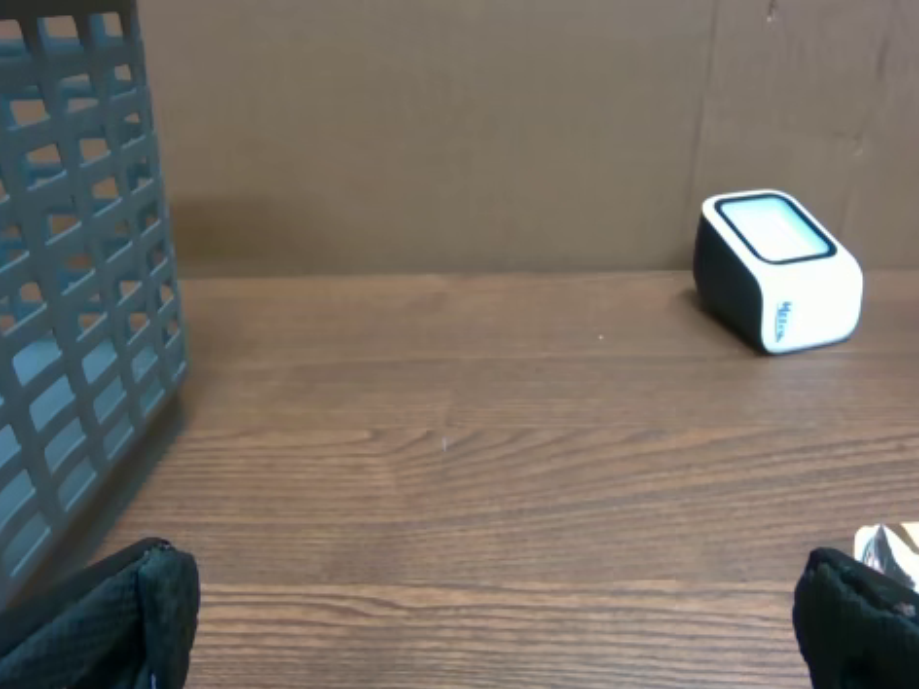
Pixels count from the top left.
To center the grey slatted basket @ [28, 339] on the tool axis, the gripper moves 18.6 cm to the left and 3.4 cm down.
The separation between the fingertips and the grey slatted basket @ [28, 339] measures 24.6 cm.
